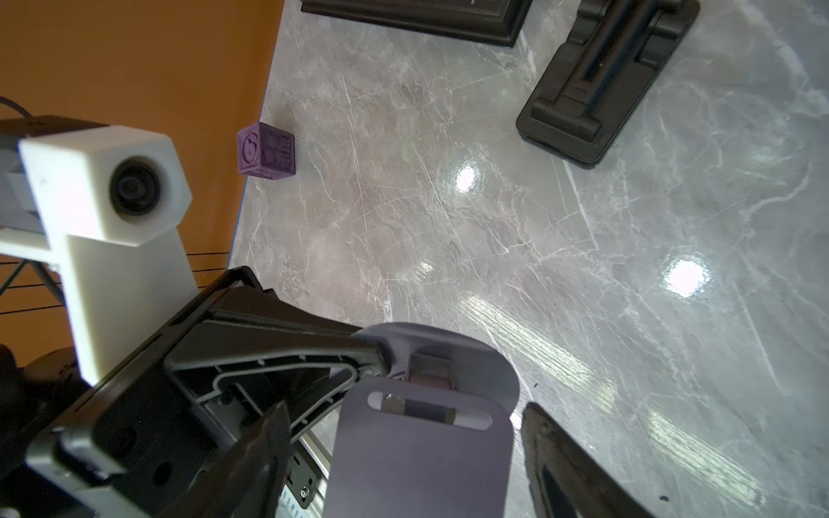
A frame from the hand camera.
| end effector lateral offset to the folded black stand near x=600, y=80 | 13.4 centimetres to the right |
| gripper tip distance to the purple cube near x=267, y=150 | 39.0 centimetres |
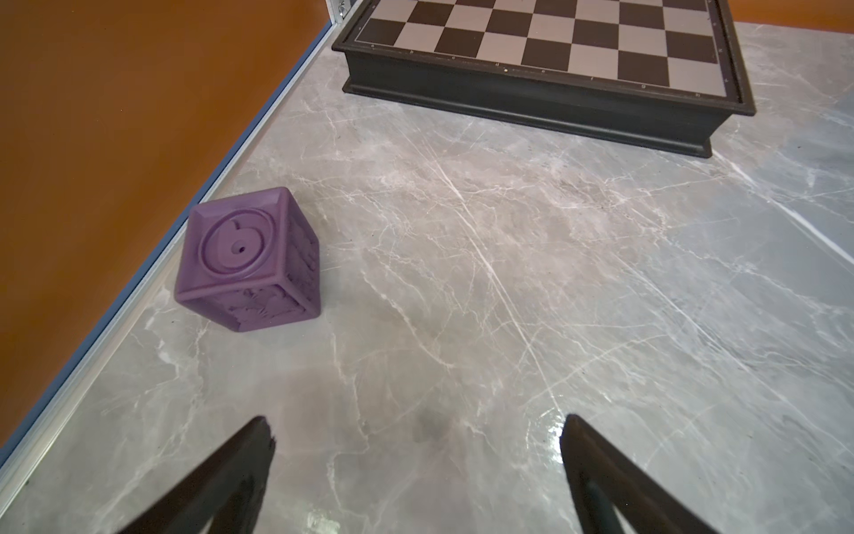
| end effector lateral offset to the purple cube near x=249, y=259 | 8.5 centimetres to the left |
